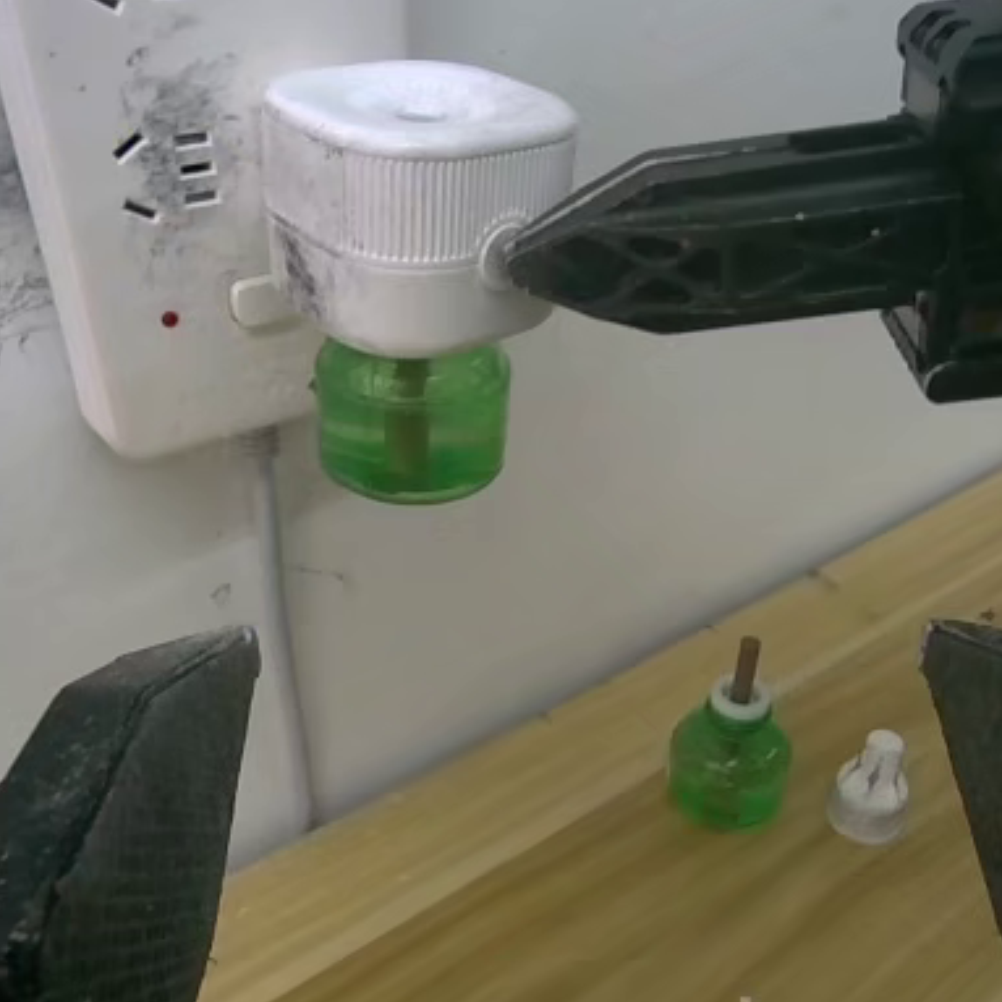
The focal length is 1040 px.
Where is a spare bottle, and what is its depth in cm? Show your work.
Pixel: (733, 749)
Opposite edges: (729, 673), (729, 830)
Span in the image = 830 - 673 = 157 px
Physical span ≈ 6.0 cm
Distance from the camera = focal length × physical span / span in the image = 1040 × 6.0 / 157 = 39.7 cm
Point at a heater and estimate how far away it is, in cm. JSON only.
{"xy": [412, 189], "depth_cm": 17.6}
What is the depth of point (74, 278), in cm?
21.2
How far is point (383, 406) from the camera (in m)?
0.205
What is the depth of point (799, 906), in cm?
35.6
